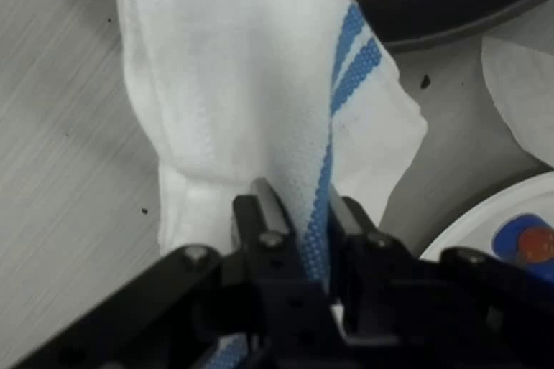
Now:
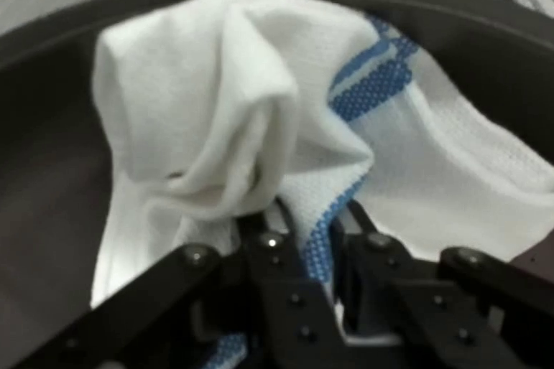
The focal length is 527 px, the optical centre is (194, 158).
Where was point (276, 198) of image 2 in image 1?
moved
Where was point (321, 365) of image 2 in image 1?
on the gripper
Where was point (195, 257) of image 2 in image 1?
on the gripper
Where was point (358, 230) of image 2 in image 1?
on the gripper
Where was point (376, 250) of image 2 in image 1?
on the gripper
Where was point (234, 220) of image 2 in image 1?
moved
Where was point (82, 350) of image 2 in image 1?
on the gripper
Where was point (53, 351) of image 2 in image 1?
on the gripper
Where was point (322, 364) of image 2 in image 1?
on the gripper
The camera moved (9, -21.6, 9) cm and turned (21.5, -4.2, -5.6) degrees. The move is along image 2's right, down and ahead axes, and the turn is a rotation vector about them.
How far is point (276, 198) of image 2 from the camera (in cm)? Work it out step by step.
Same point in image 1: it moved, so can't triangulate
Depth ≈ 15.3 cm
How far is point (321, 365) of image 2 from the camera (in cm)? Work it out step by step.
Same point in image 1: it moves with the camera, so can't triangulate
Depth ≈ 8.1 cm
